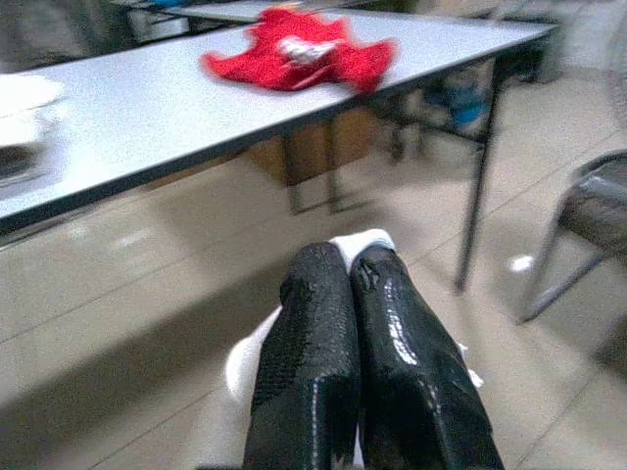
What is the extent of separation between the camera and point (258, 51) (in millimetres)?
742

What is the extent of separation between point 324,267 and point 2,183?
419mm

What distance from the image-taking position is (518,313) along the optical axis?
1085mm

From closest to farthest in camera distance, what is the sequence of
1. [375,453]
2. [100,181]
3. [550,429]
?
1. [375,453]
2. [100,181]
3. [550,429]

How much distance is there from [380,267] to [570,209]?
3.061 feet

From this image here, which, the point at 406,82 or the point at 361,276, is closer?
the point at 361,276

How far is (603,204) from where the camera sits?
2.666 ft

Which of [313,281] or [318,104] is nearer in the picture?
[313,281]

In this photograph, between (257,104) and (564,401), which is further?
(564,401)

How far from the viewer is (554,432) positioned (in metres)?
0.848

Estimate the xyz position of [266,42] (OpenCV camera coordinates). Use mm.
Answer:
(-96, -360, 742)

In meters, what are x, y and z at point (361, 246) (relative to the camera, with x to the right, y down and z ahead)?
(0.010, 0.002, 0.090)

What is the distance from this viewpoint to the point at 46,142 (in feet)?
1.473

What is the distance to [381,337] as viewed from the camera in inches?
2.53

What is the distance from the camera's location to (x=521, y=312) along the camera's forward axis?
106.9 cm

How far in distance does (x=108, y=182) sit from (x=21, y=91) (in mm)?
221

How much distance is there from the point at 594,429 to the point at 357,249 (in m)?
1.034

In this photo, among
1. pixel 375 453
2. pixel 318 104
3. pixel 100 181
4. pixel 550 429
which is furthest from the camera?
pixel 550 429

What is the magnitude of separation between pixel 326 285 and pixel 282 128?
435 mm

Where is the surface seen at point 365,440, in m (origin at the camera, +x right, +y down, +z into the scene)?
(0.008, 0.034, 0.066)

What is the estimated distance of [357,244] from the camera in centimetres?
9.1

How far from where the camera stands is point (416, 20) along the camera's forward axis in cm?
93.3

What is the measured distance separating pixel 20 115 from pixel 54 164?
72 mm
